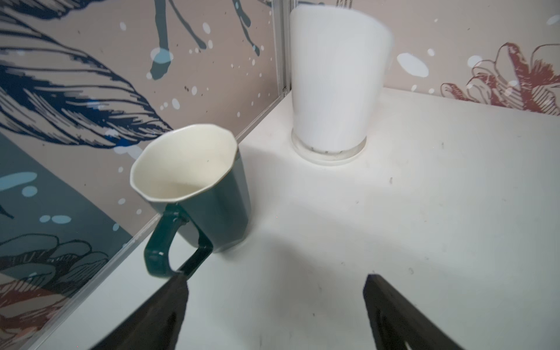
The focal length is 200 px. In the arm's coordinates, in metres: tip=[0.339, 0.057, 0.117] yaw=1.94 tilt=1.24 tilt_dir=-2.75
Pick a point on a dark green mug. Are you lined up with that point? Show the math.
Dark green mug: at (181, 153)
Going straight down, the gripper lands at: (284, 324)
Error right in the image ≈ -0.093 m
Error up in the image ≈ 0.113 m
Image right, in the arm's axes = (cos(yaw), sin(yaw)) = (cos(1.94), sin(1.94)) = (-0.361, 0.933)
Image up, in the arm's axes = (-sin(yaw), cos(yaw)) = (-0.933, -0.361)
Move = error right × image right + error up × image up = -0.093 × (-0.361, 0.933) + 0.113 × (-0.933, -0.361) = (-0.072, -0.128) m
New position = tip + move = (0.339, 0.057) + (-0.072, -0.128) = (0.267, -0.071) m
Distance to move = √((-0.072)² + (-0.128)²) = 0.147 m
Lined up (within 0.02 m)? 0.147 ≥ 0.02, so no
